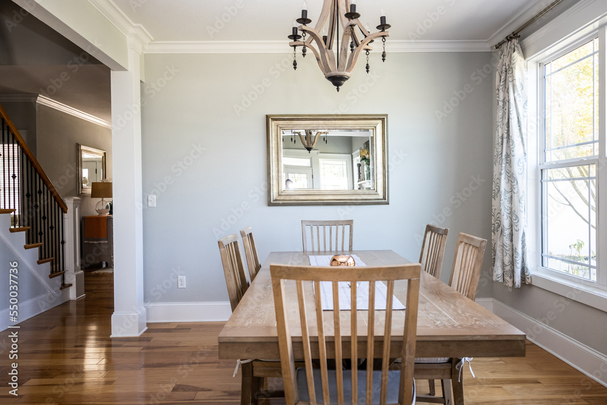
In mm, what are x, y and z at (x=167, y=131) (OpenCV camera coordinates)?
(-1262, -658, 3549)

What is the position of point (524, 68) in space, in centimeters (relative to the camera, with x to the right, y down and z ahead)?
(173, -105, 301)

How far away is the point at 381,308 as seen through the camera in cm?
150

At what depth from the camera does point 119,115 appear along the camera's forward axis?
323cm

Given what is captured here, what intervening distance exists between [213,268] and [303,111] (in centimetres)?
169

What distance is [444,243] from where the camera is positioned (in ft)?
7.64

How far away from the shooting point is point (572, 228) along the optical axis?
2.74 metres

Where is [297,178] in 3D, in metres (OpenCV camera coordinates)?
(-0.05, -0.23, 3.59)

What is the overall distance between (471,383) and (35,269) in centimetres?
409

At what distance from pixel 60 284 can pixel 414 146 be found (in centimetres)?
415

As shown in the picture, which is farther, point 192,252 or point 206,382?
point 192,252

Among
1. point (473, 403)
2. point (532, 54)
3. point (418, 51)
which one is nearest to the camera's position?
point (473, 403)

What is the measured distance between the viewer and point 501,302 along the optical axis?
11.3 ft

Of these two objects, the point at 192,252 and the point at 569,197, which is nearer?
the point at 569,197

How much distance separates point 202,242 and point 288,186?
954 mm

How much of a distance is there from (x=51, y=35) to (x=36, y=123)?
2.51 m

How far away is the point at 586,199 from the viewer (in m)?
2.58

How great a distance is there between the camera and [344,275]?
1080 mm

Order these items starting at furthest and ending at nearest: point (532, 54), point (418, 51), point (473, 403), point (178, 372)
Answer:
1. point (418, 51)
2. point (532, 54)
3. point (178, 372)
4. point (473, 403)

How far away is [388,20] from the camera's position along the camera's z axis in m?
3.10

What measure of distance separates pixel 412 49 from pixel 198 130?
6.96 feet

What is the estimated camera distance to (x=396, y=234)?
3.61 m
